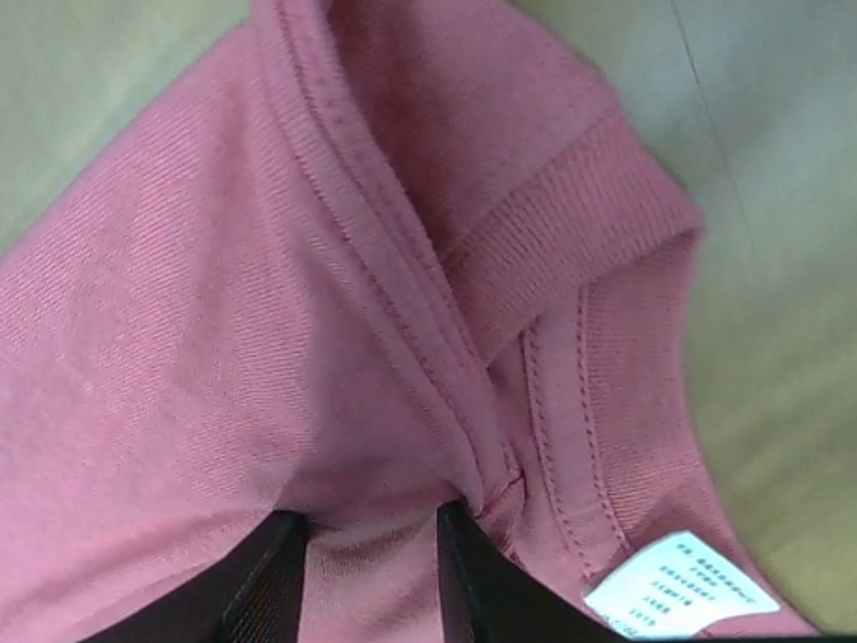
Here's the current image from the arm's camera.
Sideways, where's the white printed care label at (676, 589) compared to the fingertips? With respect to the gripper tips, the lateral displacement of the white printed care label at (676, 589) is 6.1 centimeters to the right.
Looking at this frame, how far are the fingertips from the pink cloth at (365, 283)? Measured from the fingertips, the pink cloth at (365, 283) is 5.5 centimeters away.
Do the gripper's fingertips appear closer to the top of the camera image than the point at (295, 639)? Yes.
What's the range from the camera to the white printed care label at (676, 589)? From where the picture was taken, the white printed care label at (676, 589) is about 14.3 centimeters away.
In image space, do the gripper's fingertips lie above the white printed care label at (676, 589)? Yes.
